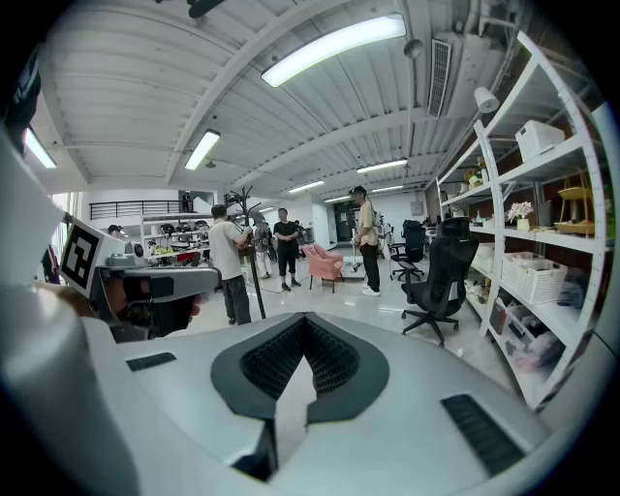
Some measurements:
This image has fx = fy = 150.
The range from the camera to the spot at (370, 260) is 85.9 in.
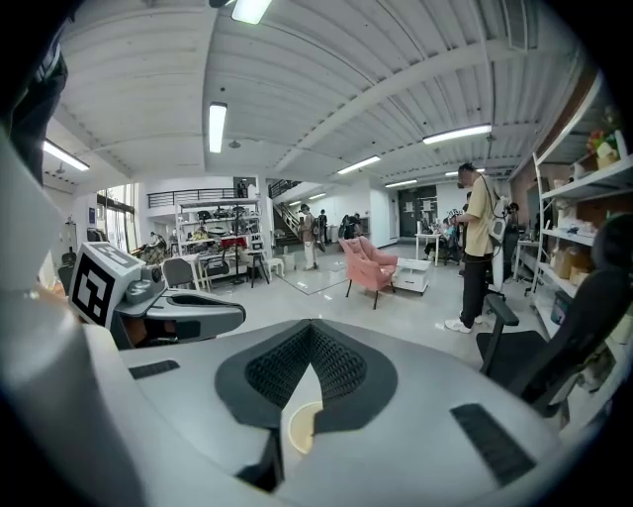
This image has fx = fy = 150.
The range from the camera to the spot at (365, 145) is 114.5 in.
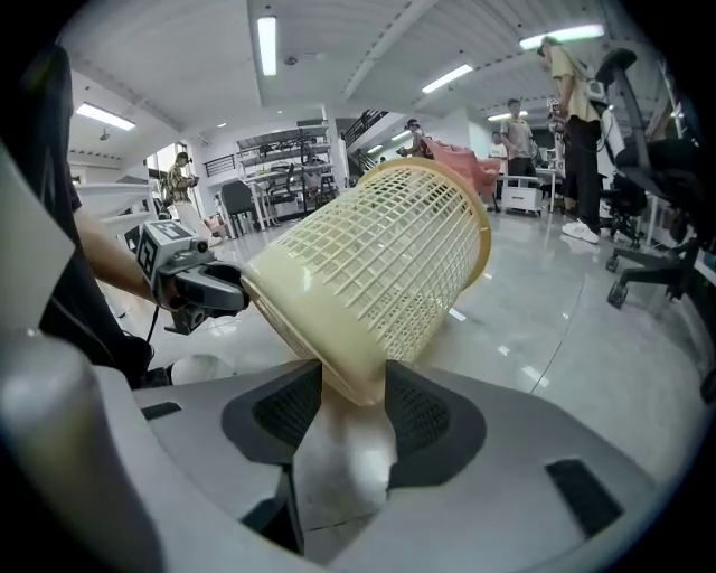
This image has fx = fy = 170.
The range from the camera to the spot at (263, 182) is 123.3 in.
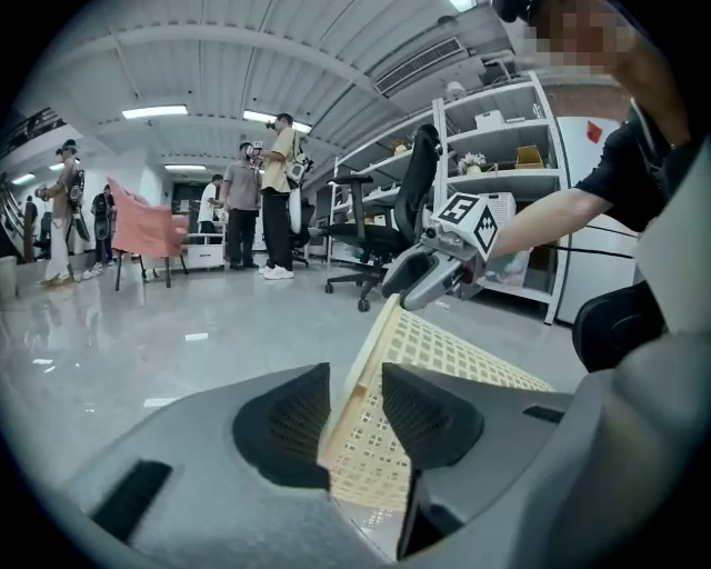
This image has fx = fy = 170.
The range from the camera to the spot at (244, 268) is 77.3 in.
